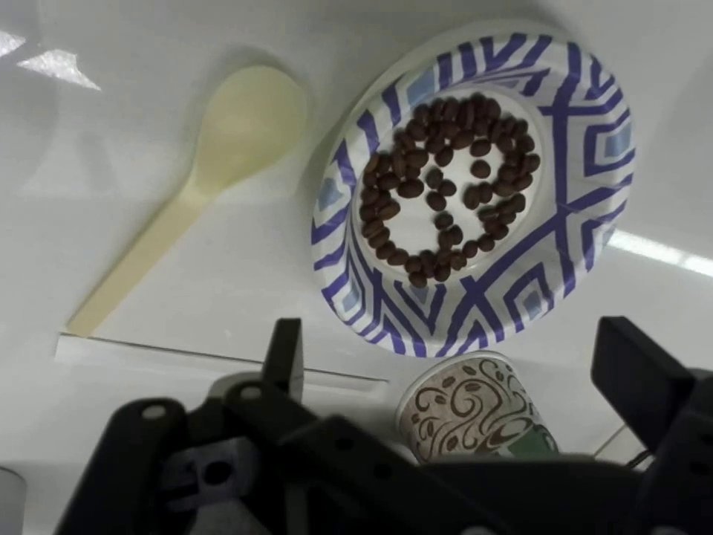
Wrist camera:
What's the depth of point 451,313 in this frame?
approx. 27.1 centimeters
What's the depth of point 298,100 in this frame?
approx. 21.9 centimeters
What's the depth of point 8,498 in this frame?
approx. 26.9 centimeters
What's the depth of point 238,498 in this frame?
approx. 11.3 centimeters
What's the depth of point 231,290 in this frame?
approx. 25.9 centimeters
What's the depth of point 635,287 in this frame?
approx. 34.5 centimeters
